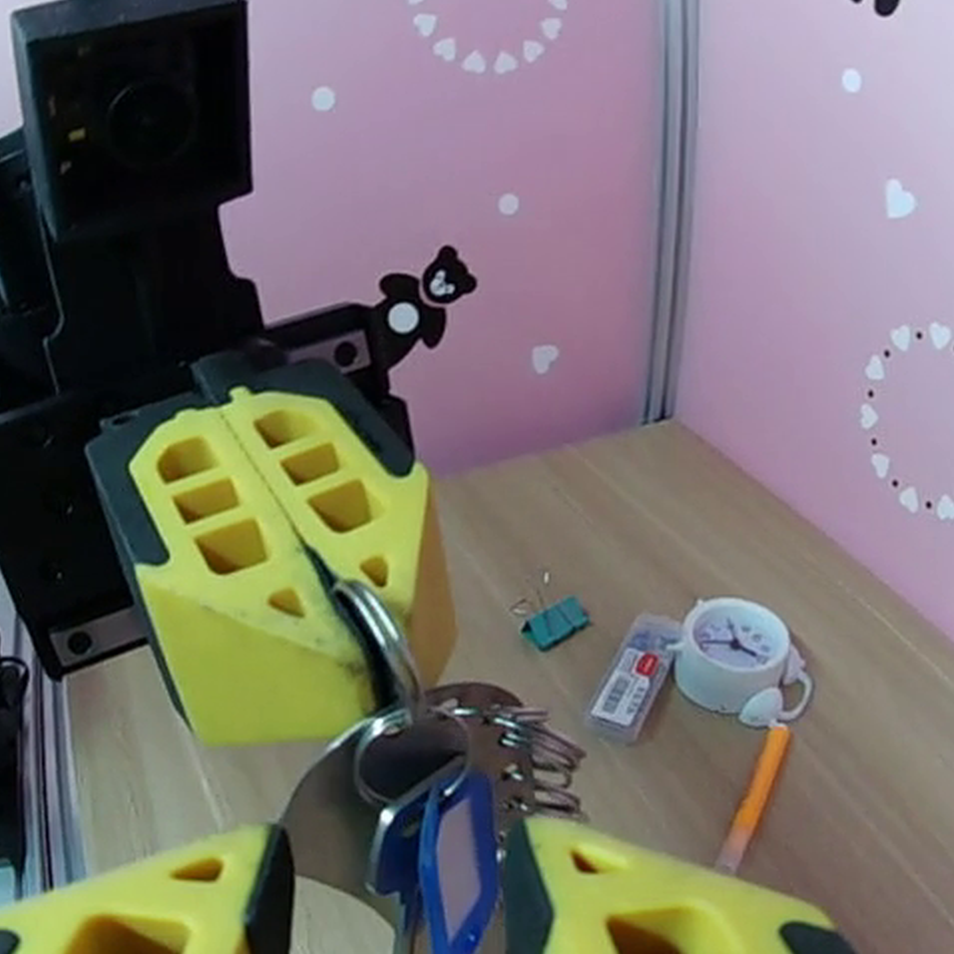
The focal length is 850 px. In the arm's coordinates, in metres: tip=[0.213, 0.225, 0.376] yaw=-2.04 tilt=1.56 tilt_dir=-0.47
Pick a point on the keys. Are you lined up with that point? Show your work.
Keys: at (416, 809)
Where the gripper would land if lowered straight down: below the picture
Error right in the picture: about 0.001 m
Error up in the picture: about 0.018 m
Picture right, in the arm's axes = (cos(yaw), sin(yaw)) = (cos(-2.04), sin(-2.04)) = (-0.452, -0.892)
Picture up, in the arm's axes = (-sin(yaw), cos(yaw)) = (0.892, -0.452)
Move = error right * picture right + error up * picture up = 0.001 * (-0.452, -0.892) + 0.018 * (0.892, -0.452) = (0.016, -0.009) m
Goal = tip + move = (0.213, 0.225) + (0.016, -0.009) = (0.229, 0.216) m
Distance to move = sqrt(0.016^2 + (-0.009)^2) = 0.018 m
Lined up (within 0.02 m)? 0.018 < 0.02, so yes
